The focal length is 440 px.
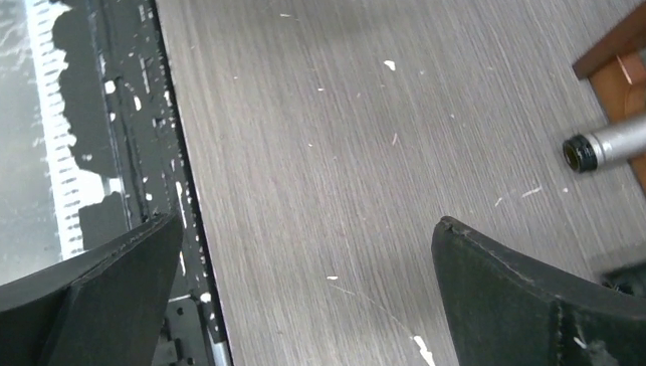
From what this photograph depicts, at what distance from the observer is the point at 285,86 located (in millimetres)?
379

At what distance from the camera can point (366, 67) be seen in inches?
14.65

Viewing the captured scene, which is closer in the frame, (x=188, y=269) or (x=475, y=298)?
(x=475, y=298)

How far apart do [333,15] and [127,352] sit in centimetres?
33.9

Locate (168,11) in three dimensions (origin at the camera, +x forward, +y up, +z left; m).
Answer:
(0.403, 0.163, 0.147)

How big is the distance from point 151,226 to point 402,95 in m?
0.278

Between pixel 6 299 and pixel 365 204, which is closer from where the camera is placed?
pixel 6 299

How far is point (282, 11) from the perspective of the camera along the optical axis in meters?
0.389

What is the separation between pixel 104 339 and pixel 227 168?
0.285 meters

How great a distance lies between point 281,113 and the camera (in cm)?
37.6

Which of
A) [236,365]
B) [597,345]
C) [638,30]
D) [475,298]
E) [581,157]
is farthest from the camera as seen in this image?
[236,365]

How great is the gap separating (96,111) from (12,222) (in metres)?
0.128

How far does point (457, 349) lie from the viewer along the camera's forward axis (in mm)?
128

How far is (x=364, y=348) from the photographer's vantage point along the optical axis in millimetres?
343

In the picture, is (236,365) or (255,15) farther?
(255,15)

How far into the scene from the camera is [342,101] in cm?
37.1

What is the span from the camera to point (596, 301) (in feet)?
0.251

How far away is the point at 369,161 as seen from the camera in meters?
0.362

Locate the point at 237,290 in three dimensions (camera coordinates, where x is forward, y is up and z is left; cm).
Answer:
(36.1, -8.9, 7.1)

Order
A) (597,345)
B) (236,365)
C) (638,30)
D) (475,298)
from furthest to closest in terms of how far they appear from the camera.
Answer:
(236,365), (638,30), (475,298), (597,345)

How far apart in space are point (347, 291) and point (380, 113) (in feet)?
0.488

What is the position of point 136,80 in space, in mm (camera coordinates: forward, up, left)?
(397, 95, 174)

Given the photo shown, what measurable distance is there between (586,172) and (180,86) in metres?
0.348
